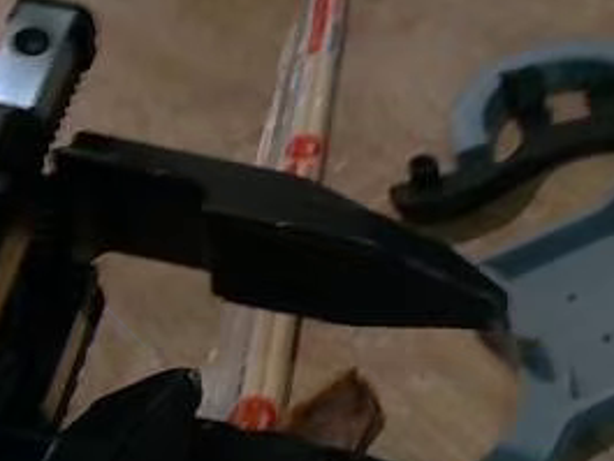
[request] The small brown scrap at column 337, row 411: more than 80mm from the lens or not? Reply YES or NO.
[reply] YES
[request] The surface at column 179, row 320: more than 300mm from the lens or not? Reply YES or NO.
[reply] NO
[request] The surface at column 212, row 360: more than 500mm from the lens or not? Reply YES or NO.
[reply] NO
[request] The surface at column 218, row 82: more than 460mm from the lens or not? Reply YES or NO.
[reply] NO
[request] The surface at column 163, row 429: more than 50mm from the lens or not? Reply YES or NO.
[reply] YES
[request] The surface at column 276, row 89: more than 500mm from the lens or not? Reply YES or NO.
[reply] NO
